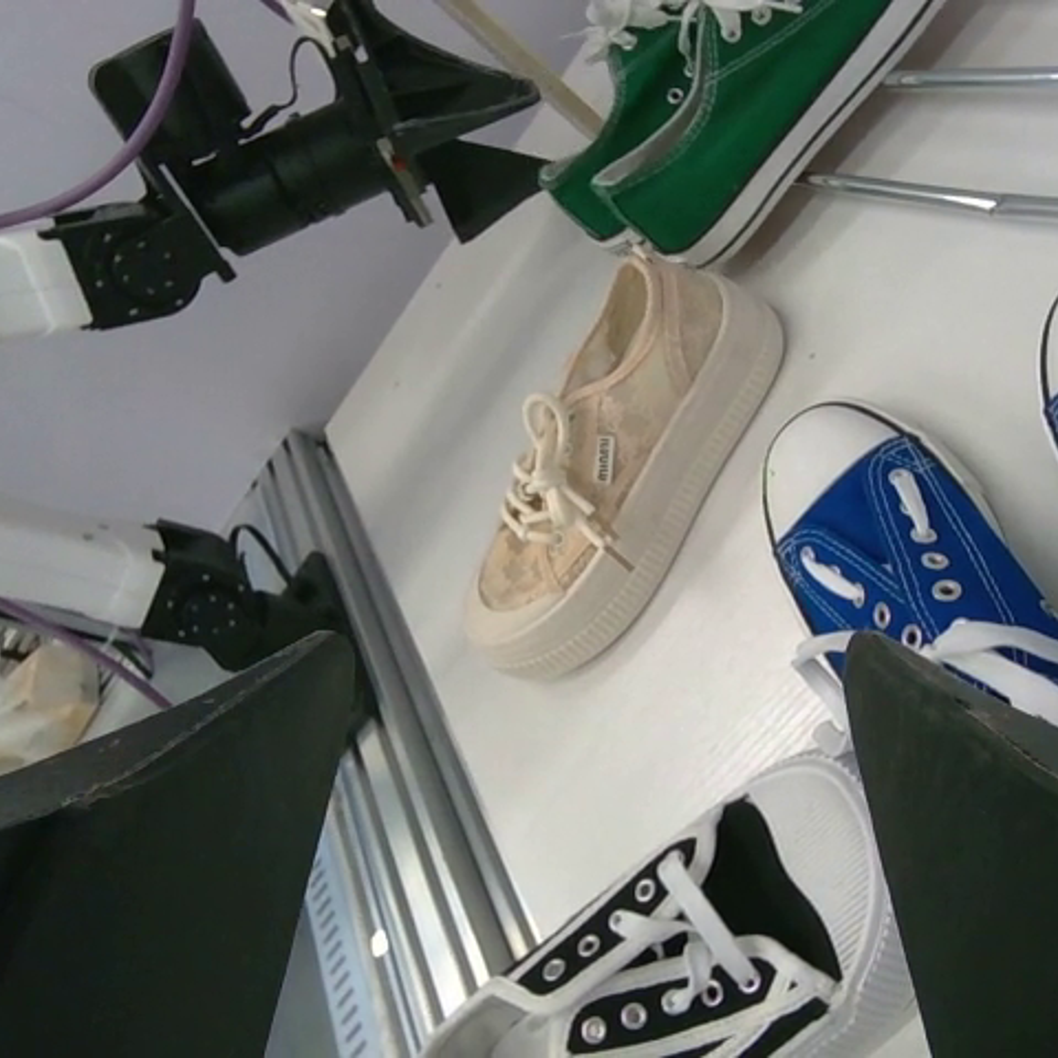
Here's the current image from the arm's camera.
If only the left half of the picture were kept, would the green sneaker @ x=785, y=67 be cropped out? Yes.
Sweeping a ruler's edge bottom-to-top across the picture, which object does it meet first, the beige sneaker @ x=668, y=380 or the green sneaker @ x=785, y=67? The beige sneaker.
